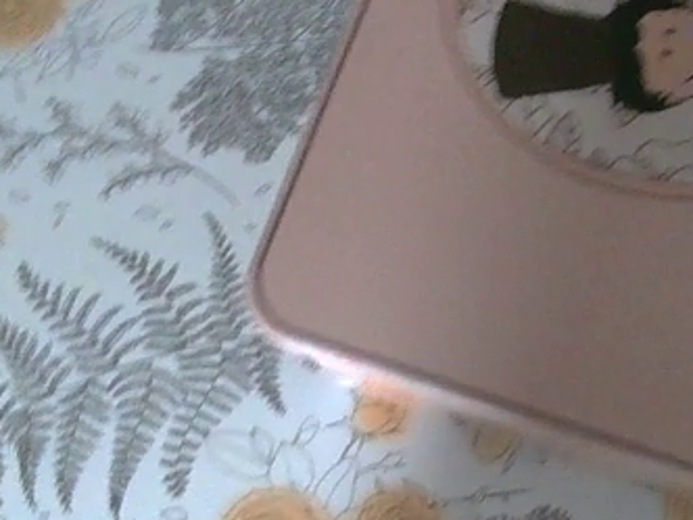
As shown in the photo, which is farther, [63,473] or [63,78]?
[63,78]

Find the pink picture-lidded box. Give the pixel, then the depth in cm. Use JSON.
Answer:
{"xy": [666, 260], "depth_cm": 18.6}

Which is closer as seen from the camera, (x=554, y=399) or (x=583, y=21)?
(x=554, y=399)

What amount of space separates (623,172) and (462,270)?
0.04 metres

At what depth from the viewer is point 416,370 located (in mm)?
188

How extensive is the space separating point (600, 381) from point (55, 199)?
220mm

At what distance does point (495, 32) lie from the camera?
210 mm

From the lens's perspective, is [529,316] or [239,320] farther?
[239,320]

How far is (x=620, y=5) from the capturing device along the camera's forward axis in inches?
8.15

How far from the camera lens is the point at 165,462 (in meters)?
0.28

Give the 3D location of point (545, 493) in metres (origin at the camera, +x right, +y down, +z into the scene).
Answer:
(0.065, 0.076, 0.254)

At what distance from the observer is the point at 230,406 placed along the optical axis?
280mm

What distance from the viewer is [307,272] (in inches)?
7.87

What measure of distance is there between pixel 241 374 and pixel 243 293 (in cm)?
2.9

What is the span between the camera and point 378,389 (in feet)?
0.90

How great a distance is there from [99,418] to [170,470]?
0.107 feet

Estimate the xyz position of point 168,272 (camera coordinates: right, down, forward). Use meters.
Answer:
(-0.064, 0.005, 0.299)

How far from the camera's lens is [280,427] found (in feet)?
0.90
